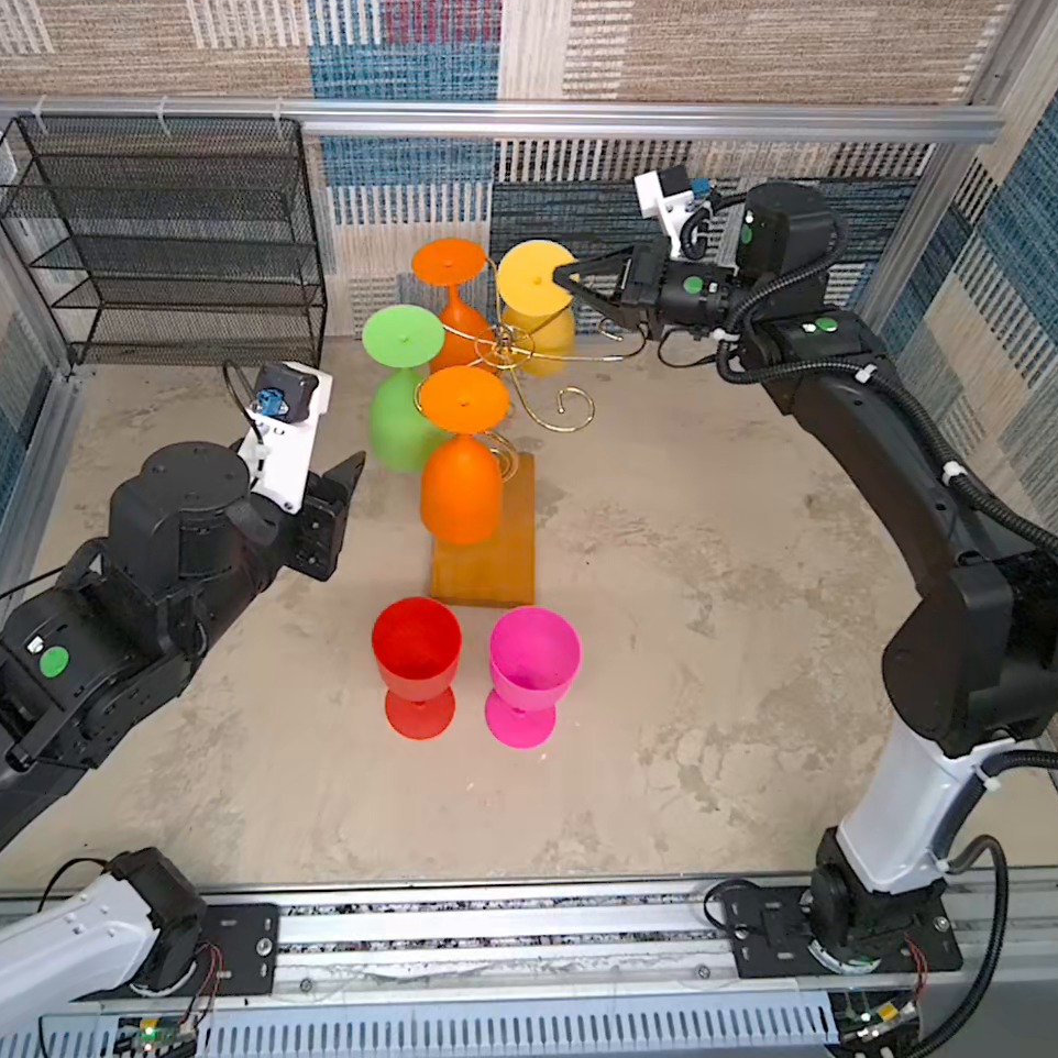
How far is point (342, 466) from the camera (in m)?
0.58
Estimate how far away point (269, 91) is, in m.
0.97
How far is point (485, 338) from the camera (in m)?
0.79
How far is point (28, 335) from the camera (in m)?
1.19
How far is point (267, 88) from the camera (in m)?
0.96
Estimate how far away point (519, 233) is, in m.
1.14
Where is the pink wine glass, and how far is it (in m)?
(537, 653), 0.813 m
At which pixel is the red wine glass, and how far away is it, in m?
(414, 637), 0.777 m
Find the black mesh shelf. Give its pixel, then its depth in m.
(153, 223), 1.108 m
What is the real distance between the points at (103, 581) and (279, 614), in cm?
51.4
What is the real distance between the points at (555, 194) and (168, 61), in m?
0.49
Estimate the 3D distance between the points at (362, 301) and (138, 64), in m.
0.43
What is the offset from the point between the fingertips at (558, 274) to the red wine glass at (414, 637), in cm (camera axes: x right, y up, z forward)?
-13.4, -33.7, 0.4
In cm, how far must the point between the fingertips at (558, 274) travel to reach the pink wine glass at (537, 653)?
36.5
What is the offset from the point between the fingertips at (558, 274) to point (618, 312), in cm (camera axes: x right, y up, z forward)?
4.6, -4.2, -4.6
